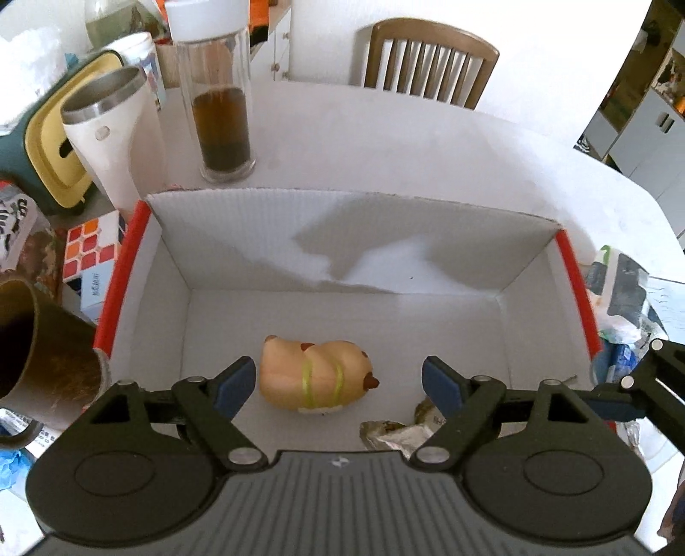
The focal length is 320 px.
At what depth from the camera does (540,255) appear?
0.209 meters

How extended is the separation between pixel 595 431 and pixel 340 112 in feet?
1.458

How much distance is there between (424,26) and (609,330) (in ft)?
3.094

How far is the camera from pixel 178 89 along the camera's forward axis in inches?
16.01

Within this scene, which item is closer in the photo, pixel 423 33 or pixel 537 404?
pixel 537 404

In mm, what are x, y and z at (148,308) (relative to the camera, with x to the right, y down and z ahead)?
(-113, 14, 165)

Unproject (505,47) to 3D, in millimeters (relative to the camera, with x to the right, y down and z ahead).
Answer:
(582, -830, 775)

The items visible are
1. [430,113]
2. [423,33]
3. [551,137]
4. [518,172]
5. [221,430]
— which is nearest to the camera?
[221,430]

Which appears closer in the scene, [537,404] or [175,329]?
[537,404]

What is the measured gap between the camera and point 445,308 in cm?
26.5

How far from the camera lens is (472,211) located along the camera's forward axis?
180 mm

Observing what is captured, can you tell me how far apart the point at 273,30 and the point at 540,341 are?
778 mm

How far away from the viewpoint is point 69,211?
0.248 metres

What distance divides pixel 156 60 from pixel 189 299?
369mm

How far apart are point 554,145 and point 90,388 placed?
2.392 feet

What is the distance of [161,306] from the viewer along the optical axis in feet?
0.610

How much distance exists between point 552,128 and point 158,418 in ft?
5.091

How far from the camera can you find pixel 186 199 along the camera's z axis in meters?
0.163

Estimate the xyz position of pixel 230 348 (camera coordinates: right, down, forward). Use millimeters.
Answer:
(-82, 48, 230)

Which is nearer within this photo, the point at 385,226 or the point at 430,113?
the point at 385,226

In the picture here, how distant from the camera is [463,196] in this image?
345 millimetres

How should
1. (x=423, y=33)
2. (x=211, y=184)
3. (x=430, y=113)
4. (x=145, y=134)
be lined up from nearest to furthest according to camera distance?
(x=145, y=134) < (x=211, y=184) < (x=430, y=113) < (x=423, y=33)

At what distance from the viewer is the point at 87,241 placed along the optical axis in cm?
19.8
